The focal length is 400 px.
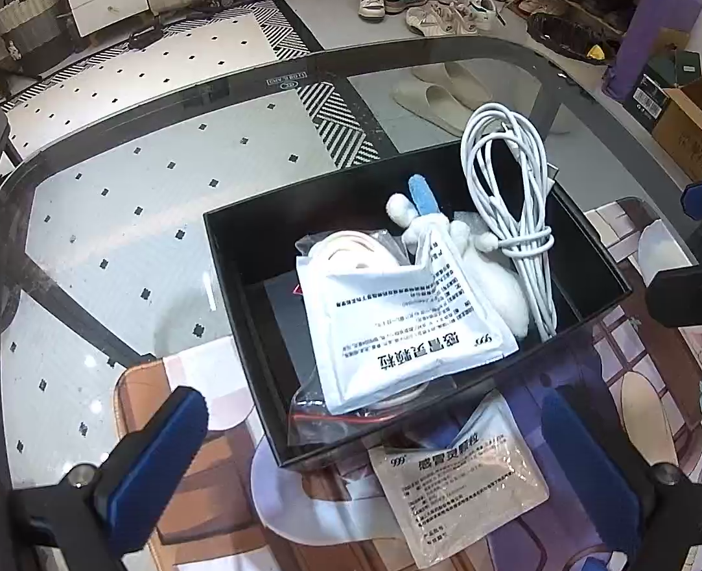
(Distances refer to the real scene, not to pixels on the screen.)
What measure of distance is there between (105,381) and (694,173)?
1.70 m

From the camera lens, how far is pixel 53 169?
335mm

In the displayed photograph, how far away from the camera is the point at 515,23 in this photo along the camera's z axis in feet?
4.43

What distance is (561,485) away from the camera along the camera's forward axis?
18.2 cm

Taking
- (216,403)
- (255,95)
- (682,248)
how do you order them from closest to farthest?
(216,403) → (682,248) → (255,95)

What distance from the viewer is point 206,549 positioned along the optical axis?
6.57 inches

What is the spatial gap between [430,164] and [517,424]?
0.506 ft

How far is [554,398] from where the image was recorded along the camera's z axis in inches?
3.89

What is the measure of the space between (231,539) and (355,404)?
105 mm

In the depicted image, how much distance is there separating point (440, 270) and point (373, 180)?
0.06m

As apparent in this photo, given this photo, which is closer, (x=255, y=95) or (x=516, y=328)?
(x=516, y=328)

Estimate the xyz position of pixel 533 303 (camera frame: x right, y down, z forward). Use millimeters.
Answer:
(87, 9, 177)

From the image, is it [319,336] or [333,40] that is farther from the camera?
[333,40]

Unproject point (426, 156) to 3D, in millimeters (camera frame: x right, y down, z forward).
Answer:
(40, -69, 204)

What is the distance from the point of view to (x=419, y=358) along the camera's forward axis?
0.539 feet

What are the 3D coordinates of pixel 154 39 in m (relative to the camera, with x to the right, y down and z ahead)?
(-0.827, -0.992, 1.264)

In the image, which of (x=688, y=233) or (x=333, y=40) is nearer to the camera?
(x=688, y=233)

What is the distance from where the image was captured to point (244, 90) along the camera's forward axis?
0.37 metres

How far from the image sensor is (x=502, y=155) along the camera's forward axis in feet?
0.72

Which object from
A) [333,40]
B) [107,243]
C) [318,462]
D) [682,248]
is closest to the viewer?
[318,462]

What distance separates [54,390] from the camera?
0.63 meters

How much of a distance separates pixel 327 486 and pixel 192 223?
2.456 ft

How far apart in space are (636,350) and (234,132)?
3.253 ft
